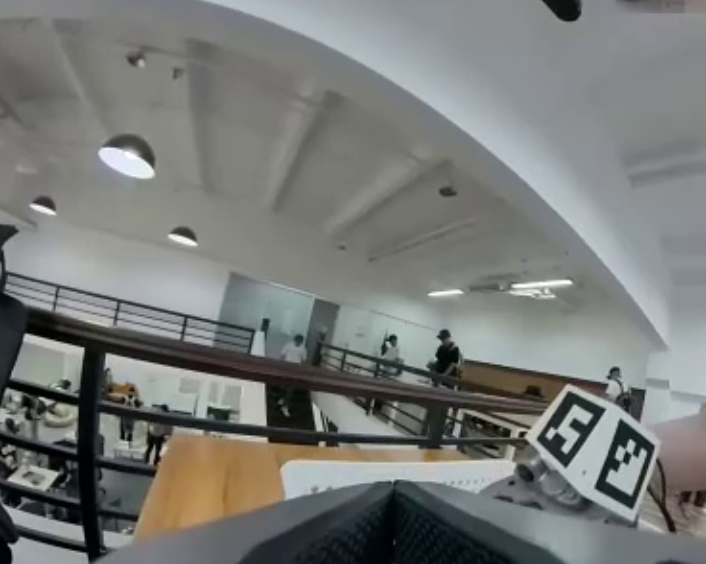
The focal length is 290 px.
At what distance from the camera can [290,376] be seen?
885 millimetres

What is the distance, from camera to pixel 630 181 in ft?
7.750

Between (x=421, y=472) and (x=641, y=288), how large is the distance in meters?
3.674

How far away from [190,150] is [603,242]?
5800 mm

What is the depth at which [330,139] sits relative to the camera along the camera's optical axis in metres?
4.027

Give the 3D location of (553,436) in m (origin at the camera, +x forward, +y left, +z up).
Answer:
(0.180, -0.164, -0.121)

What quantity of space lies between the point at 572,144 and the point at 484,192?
6.406ft

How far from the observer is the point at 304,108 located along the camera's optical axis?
3542 mm

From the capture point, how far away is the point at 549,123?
1.771 meters

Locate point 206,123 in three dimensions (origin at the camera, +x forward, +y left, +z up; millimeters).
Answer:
(4108, 2213, 2437)

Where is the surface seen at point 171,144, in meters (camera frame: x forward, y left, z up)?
(4.512, 3.042, 2.392)

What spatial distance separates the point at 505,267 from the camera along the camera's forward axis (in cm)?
553.6

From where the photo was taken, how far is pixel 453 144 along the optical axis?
1.378 metres

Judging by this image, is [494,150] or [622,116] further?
[622,116]

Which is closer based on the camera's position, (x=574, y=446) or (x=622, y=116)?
(x=574, y=446)

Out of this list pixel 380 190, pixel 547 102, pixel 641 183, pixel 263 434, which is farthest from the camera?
pixel 380 190

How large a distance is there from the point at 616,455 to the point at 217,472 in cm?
69.8

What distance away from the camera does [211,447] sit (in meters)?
0.628

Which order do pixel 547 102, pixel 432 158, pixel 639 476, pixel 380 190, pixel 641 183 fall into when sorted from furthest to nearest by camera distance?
pixel 380 190
pixel 432 158
pixel 641 183
pixel 547 102
pixel 639 476

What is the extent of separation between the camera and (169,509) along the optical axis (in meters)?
0.364

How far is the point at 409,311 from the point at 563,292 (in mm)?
3447

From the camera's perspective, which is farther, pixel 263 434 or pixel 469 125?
pixel 469 125

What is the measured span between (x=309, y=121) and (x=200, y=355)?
3710 mm
